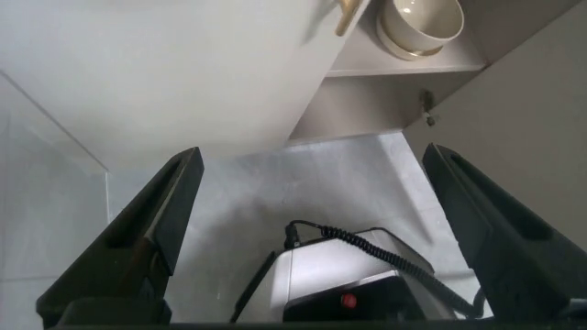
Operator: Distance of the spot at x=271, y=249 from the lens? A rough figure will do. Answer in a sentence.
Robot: The camera is separated from the spot at x=271, y=249 by 78 cm.
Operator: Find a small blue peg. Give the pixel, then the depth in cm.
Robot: The camera can't see the small blue peg from here.
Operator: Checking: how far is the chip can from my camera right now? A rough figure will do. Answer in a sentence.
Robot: I don't see a chip can.
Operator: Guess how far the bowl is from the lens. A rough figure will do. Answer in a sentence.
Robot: The bowl has a depth from the camera of 56 cm.
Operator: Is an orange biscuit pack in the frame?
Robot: no
